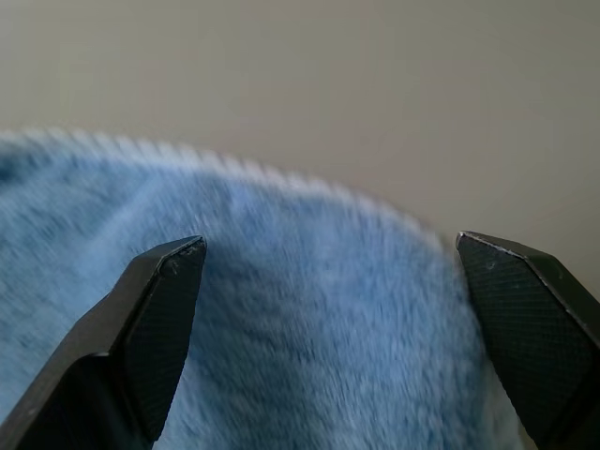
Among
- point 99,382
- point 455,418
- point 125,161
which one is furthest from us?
point 125,161

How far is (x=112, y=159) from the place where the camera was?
0.363ft

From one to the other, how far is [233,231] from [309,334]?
0.034 meters

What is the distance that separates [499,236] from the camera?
10.5cm

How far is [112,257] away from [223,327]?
0.036m

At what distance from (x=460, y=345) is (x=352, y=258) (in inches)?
1.28

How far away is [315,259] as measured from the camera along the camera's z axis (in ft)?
0.322

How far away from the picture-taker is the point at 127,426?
6.3cm

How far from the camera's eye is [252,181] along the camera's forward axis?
0.108 meters

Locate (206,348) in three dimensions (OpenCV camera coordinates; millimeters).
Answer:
(-22, 31, 93)

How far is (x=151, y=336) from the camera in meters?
0.066

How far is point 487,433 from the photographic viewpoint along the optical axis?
0.079 meters

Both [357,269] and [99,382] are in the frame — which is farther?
[357,269]

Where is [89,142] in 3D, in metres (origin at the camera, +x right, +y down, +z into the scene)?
(-0.064, -0.026, 0.114)

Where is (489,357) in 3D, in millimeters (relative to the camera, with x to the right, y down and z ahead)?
(43, 29, 80)

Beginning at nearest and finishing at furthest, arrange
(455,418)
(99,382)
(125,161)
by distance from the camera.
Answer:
(99,382)
(455,418)
(125,161)

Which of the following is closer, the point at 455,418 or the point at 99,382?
the point at 99,382

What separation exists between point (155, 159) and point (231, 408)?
7.3cm

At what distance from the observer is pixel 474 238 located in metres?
0.087

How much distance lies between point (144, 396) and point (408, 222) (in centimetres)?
7.4

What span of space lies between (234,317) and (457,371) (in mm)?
55

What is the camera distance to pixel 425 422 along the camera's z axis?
80 millimetres
